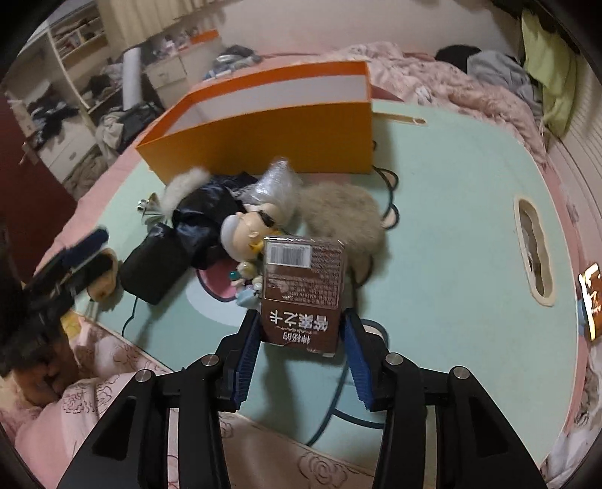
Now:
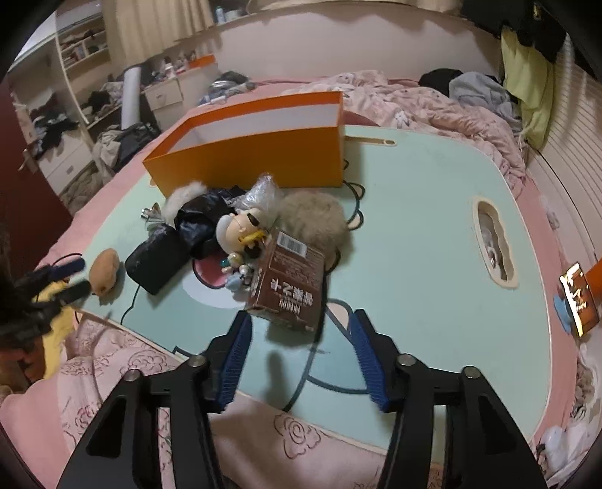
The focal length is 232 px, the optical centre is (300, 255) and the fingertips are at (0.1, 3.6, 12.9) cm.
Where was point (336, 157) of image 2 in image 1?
[364, 138]
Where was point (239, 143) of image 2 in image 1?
[248, 121]
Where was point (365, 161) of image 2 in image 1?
[396, 143]
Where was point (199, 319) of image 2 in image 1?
[205, 335]
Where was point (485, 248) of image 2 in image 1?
[526, 256]
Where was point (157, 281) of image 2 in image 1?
[157, 291]
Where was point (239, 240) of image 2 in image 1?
[250, 247]
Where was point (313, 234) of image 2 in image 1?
[345, 243]
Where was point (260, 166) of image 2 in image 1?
[273, 149]
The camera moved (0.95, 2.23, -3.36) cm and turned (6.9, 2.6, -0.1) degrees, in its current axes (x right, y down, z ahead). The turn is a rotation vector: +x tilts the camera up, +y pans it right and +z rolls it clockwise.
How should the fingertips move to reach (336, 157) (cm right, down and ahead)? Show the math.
Same point in image 1: (364, 138)
Lens distortion: too large to triangulate
Estimated depth ~ 19.6 cm
Right of the camera ~ 3.2 cm
Down from the camera ~ -8.9 cm
Offset = (right, down, depth) - fingertips = (3.2, -8.9, 19.6) - (0.1, 3.6, 12.9) = (3.1, -12.5, 6.7) cm
Between the fingers? no
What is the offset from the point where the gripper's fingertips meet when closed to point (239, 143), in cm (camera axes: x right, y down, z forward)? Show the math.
Same point in image 1: (248, 121)
Lens distortion: too large to triangulate
Estimated depth ~ 19.3 cm
Right of the camera ~ -5.7 cm
Down from the camera ~ -10.5 cm
Offset = (right, down, depth) - fingertips = (-5.7, -10.5, 19.3) - (0.1, 3.6, 12.9) = (-5.8, -14.1, 6.4) cm
Between the fingers? no
